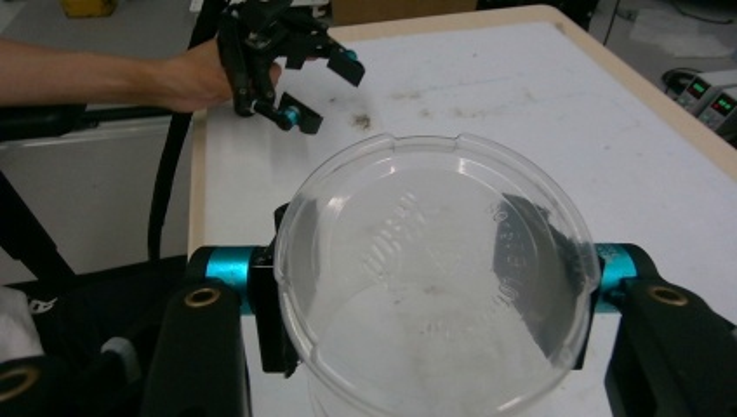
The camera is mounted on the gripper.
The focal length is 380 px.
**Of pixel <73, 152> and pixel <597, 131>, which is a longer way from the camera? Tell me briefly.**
Pixel <73, 152> is further away.

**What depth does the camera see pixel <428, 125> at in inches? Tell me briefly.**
Somewhere near 16.5 in.

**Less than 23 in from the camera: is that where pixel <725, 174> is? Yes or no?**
Yes.

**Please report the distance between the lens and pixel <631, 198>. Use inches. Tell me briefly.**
About 13.9 in.

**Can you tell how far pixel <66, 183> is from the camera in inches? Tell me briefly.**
It's about 46.8 in away.

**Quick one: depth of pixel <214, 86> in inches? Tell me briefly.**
Pixel <214, 86> sits about 13.9 in away.

